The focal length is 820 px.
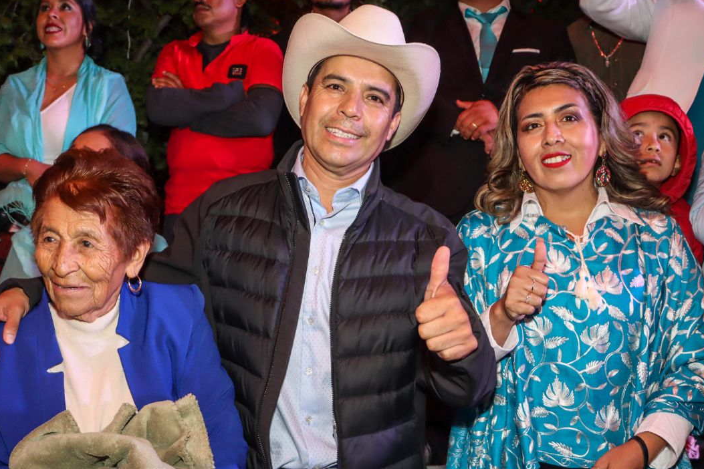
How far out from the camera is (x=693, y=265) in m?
2.83

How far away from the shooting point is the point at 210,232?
2.69m

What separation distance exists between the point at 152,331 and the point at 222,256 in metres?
0.39

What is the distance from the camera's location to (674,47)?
4228mm

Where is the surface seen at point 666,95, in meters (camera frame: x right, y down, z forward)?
(1.58, -0.70, 4.14)

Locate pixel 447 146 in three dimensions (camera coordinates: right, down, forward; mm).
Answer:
(475, -437, 4073)

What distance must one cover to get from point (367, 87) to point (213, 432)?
4.10 ft

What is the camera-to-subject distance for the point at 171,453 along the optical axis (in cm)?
217

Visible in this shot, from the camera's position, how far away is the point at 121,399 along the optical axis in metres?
2.33

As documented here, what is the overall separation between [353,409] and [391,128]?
102 cm

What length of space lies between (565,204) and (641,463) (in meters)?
0.92

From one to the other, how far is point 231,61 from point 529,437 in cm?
261

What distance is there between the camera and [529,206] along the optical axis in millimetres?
2949

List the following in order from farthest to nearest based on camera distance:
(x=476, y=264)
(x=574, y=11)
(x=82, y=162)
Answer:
(x=574, y=11) → (x=476, y=264) → (x=82, y=162)

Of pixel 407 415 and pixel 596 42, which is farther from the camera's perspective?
pixel 596 42

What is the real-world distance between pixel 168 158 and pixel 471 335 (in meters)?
2.53

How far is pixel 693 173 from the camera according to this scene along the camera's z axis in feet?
13.8

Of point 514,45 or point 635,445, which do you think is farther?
point 514,45

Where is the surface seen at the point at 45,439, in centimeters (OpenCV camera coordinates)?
(-78, 52, 207)

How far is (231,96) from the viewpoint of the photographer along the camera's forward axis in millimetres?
4148

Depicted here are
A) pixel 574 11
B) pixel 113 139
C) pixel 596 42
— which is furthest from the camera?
pixel 574 11

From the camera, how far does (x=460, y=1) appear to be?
4361mm
